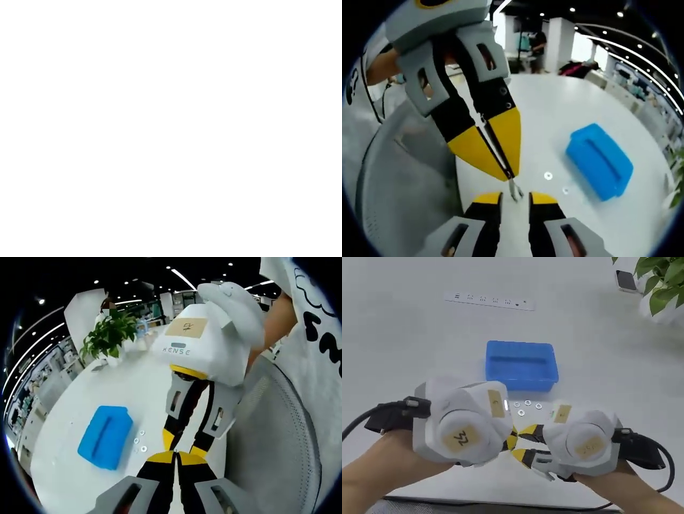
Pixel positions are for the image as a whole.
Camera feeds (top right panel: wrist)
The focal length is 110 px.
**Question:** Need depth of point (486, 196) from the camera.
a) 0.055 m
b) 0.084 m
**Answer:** b)

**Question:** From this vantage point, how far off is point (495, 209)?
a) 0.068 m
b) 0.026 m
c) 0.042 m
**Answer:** a)

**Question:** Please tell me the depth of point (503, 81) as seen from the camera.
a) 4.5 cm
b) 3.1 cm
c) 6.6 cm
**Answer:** c)

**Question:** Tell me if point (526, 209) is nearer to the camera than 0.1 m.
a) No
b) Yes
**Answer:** a)

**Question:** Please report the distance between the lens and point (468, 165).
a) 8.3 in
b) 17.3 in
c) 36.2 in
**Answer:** a)

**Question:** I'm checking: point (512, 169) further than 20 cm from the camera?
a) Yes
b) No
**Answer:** b)

